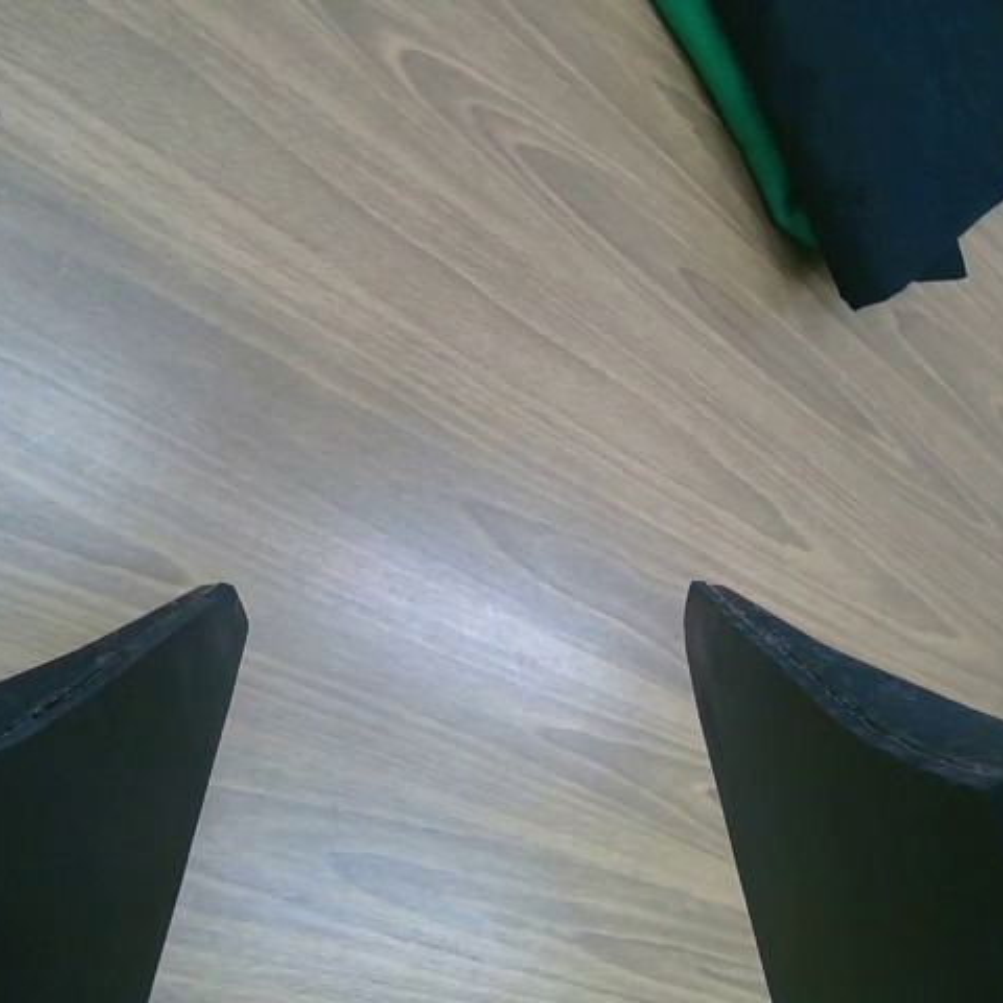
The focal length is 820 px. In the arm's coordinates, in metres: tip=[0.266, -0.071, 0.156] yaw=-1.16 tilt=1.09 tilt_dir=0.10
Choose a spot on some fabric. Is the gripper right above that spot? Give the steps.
Fabric: pixel (910, 109)
Going straight down, the gripper lands at: (260, 604)
Gap right in the image ≈ 0.277 m
Gap up in the image ≈ 0.228 m
Image right, in the arm's axes = (cos(yaw), sin(yaw)) = (cos(-1.16), sin(-1.16)) = (0.399, -0.917)
Image up, in the arm's axes = (-sin(yaw), cos(yaw)) = (0.917, 0.399)
Move = gap right × image right + gap up × image up = 0.277 × (0.399, -0.917) + 0.228 × (0.917, 0.399) = (0.320, -0.163) m
New position = tip + move = (0.266, -0.071) + (0.320, -0.163) = (0.586, -0.234) m
Distance to move = √(0.320² + (-0.163)²) = 0.359 m
Lined up (within 0.02 m)? 0.359 ≥ 0.02, so no
